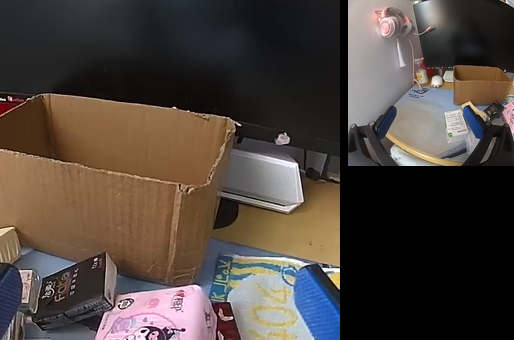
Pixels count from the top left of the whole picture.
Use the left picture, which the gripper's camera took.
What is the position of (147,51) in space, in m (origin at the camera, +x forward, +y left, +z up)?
(0.324, 0.023, 0.126)

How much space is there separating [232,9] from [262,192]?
21.1cm

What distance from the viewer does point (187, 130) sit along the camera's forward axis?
350mm

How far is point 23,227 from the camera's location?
264mm

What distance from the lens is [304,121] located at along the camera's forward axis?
1.058 feet

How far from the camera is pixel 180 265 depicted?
239 mm

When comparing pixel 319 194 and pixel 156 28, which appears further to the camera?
pixel 319 194

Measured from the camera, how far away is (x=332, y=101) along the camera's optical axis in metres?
0.302

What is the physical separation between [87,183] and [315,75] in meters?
0.243

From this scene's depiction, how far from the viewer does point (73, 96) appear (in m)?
0.362

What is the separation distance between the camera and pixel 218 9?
0.284m

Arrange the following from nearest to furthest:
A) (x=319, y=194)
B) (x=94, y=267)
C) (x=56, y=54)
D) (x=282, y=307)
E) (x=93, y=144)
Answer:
(x=94, y=267), (x=282, y=307), (x=56, y=54), (x=93, y=144), (x=319, y=194)

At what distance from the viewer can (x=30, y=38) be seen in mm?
344

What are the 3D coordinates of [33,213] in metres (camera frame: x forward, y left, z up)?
(0.250, 0.114, -0.036)

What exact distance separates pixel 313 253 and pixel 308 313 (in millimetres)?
255

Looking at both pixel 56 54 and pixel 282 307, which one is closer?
pixel 282 307

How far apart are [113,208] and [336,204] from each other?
0.335m
